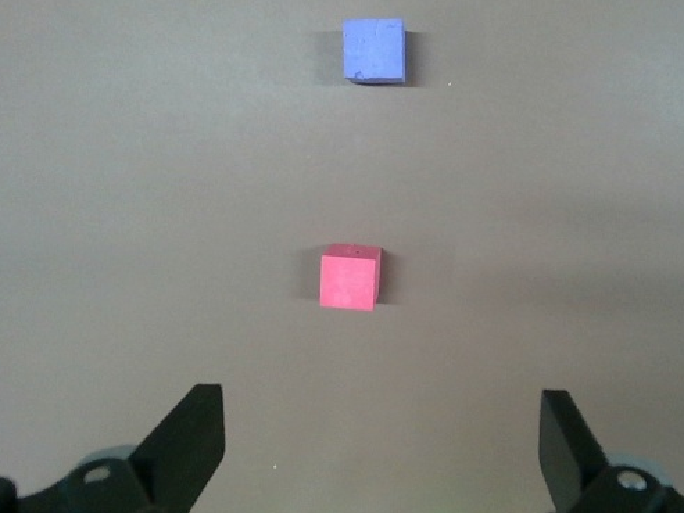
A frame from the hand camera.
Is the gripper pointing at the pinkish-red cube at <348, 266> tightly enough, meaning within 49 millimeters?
nope

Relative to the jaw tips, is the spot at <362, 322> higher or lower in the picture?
higher

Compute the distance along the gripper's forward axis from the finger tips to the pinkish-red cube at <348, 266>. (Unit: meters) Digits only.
0.424

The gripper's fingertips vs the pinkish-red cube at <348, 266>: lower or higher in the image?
lower

